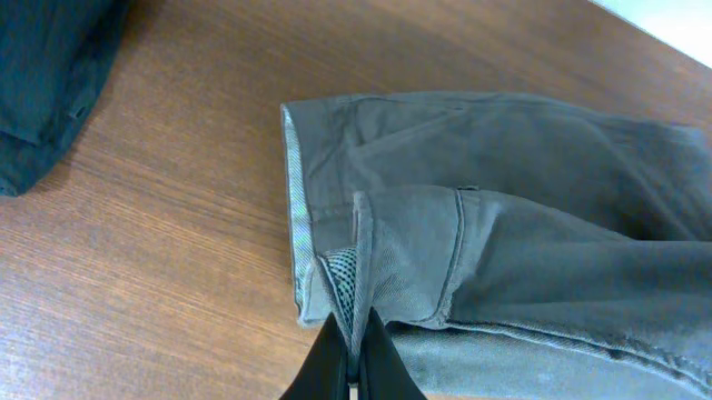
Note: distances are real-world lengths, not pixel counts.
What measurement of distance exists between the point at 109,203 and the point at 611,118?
1.699ft

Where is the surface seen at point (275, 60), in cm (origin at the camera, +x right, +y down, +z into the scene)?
(-7.8, -13.3, 34.1)

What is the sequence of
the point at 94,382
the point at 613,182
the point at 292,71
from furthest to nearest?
the point at 613,182 > the point at 292,71 > the point at 94,382

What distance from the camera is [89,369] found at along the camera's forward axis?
0.268 metres

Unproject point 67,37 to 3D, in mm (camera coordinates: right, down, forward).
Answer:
(-225, -127, 277)

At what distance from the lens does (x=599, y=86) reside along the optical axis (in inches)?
16.78

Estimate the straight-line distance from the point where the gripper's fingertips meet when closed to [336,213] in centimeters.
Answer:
22.6

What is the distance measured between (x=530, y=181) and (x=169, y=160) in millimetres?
344

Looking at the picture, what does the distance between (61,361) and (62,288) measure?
0.053m

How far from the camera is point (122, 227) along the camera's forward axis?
28.9 cm

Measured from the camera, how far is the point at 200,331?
0.289 meters

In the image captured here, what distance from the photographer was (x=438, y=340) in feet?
0.854

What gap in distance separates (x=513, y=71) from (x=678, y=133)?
0.217 meters

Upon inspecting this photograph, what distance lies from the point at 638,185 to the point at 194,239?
45.8 cm

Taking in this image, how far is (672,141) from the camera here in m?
0.420

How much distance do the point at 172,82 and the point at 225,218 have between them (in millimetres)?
129

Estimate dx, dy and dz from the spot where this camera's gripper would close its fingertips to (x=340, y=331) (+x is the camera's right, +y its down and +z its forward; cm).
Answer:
(-0.3, -0.5, -1.7)

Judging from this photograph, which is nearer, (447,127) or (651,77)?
(447,127)

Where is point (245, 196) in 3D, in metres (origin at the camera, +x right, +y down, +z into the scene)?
(-0.097, -0.004, 0.314)

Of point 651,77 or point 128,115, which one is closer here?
point 128,115

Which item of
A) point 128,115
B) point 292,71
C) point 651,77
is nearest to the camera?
point 128,115

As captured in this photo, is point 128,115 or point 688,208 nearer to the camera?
point 128,115

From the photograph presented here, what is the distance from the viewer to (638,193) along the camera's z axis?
392 millimetres

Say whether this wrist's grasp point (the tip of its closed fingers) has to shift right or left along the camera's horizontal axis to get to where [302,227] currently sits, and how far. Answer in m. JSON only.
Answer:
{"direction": "left", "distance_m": 0.047}

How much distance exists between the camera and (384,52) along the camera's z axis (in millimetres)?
368

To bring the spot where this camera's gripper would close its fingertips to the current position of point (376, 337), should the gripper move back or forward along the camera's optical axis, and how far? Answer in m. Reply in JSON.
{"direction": "back", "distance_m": 0.020}

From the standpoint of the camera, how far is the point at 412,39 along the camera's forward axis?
1.241 feet
